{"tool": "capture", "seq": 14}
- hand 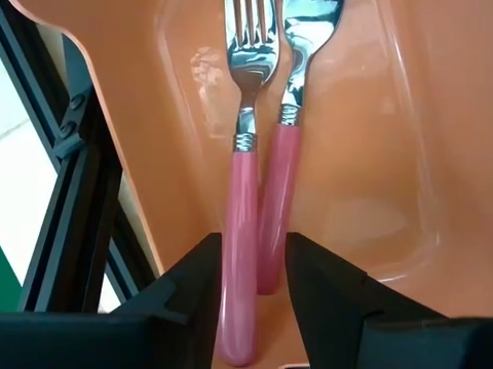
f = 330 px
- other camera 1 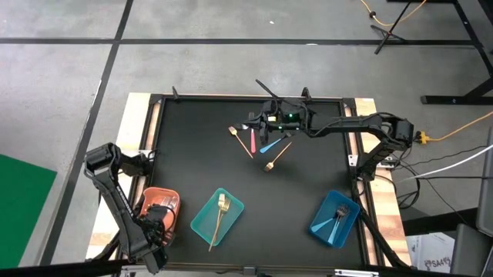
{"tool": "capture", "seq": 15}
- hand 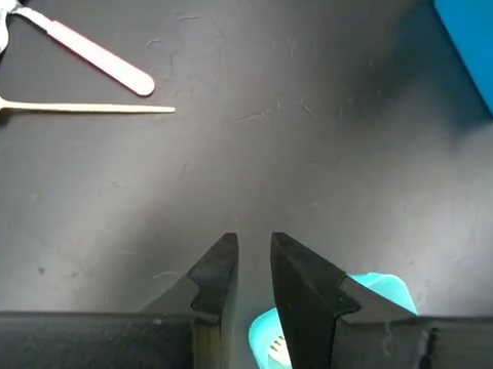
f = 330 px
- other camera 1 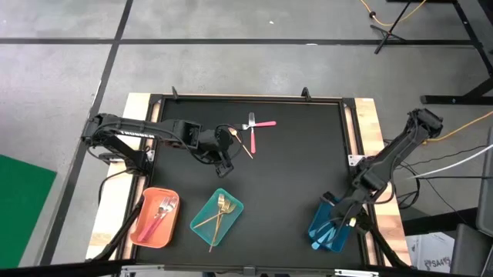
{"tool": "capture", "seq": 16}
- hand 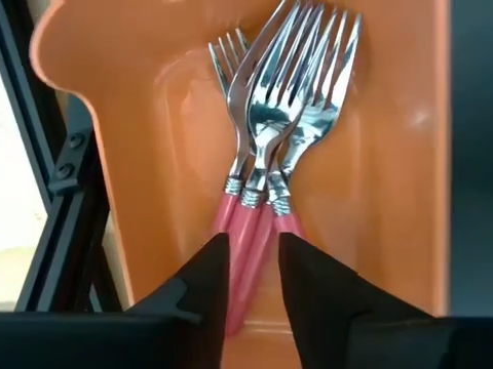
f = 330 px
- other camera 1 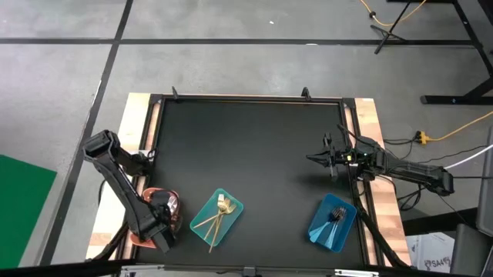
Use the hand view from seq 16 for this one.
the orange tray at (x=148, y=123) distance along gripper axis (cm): 10.1
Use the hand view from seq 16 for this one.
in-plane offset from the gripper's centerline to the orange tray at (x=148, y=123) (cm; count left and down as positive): 5.4, -2.4
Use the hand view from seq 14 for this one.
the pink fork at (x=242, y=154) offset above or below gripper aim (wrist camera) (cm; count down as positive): -1.6
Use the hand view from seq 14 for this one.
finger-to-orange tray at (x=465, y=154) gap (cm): 10.1
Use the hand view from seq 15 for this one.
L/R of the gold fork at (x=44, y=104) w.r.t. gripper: left
